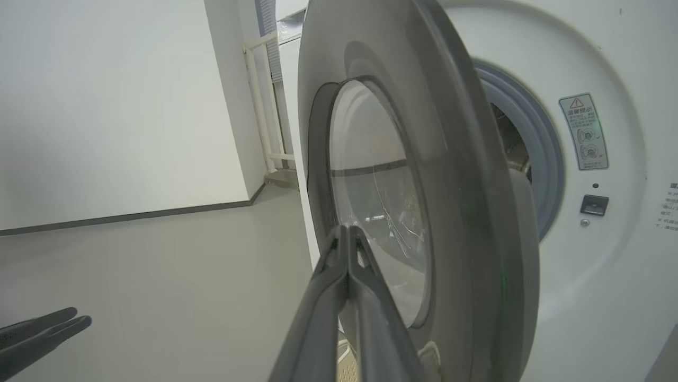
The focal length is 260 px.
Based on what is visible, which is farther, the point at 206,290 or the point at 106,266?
the point at 106,266

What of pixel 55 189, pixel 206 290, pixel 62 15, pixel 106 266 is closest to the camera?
pixel 206 290

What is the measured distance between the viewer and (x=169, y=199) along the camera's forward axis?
5.395ft

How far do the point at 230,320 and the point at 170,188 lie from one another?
122.0 centimetres

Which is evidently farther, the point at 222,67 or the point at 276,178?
the point at 276,178

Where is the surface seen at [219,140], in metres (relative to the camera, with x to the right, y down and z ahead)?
(-0.732, -0.312, 1.570)

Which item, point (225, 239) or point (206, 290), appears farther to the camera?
point (225, 239)

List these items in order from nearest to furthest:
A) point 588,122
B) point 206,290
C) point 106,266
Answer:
point 588,122, point 206,290, point 106,266

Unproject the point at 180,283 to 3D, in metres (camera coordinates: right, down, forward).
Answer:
(-0.599, 0.347, 0.962)

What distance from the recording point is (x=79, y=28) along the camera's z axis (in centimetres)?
131.4

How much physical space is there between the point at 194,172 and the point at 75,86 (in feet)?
2.674

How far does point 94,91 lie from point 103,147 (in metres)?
0.333

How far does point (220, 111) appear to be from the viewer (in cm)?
151.4

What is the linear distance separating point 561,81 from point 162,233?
1.723 m

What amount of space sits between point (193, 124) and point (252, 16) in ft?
2.669

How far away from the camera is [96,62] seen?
1382mm

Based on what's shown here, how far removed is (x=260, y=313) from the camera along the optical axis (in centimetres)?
77.9

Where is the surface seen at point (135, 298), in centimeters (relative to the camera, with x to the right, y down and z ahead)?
(-73.4, 38.3, 90.2)

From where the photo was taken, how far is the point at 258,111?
70.67 inches

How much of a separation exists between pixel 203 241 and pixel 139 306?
45.0 centimetres

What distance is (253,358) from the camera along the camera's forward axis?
2.082 ft

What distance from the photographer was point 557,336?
31.2 cm

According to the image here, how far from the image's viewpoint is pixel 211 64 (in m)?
1.430
